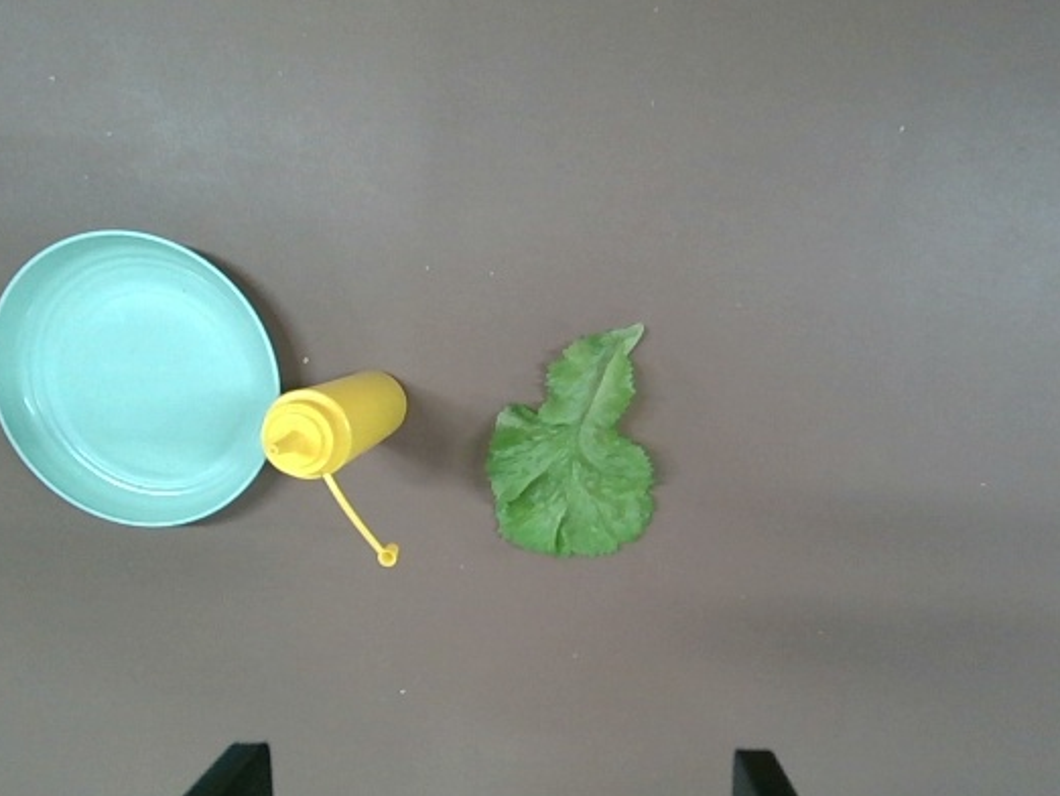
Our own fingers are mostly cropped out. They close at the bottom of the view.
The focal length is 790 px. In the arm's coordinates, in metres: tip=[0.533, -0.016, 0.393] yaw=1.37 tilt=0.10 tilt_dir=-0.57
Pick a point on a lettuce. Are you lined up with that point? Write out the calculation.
Lettuce: pixel (573, 457)
Where the gripper would land: (559, 451)
Error right in the image ≈ 0.009 m
Error up in the image ≈ -0.005 m
Image right, in the arm's axes = (cos(yaw), sin(yaw)) = (cos(1.37), sin(1.37)) = (0.199, 0.980)
Image up, in the arm's axes = (-sin(yaw), cos(yaw)) = (-0.980, 0.199)
Move = error right · image right + error up · image up = 0.009 · (0.199, 0.980) + (-0.005) · (-0.980, 0.199) = (0.007, 0.008) m
Goal = tip + move = (0.533, -0.016) + (0.007, 0.008) = (0.540, -0.008) m
Distance to move = √(0.007² + 0.008²) = 0.011 m
Lined up (within 0.02 m)? 0.011 < 0.02, so yes
